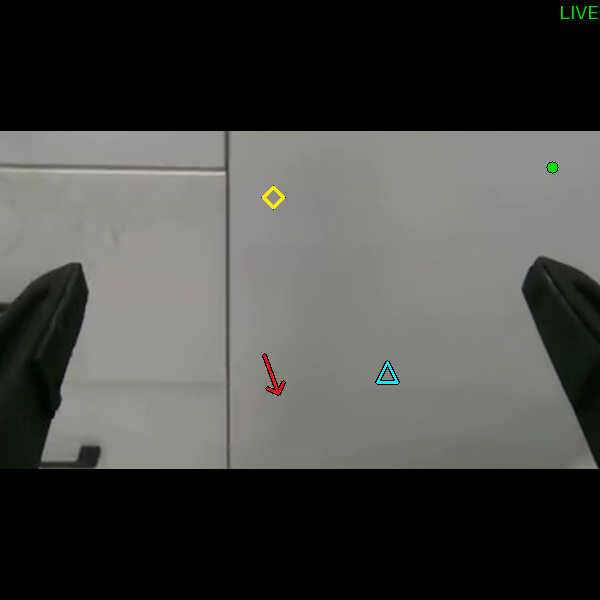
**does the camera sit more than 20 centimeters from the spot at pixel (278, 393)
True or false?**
true

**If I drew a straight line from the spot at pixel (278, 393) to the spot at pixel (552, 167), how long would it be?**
30.2 centimeters

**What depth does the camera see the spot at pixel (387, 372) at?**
55.0 centimeters

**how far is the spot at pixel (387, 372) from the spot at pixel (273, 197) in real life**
21.6 centimeters

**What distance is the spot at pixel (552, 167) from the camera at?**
42.9 centimeters

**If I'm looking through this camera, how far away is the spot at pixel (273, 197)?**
42.3 centimeters

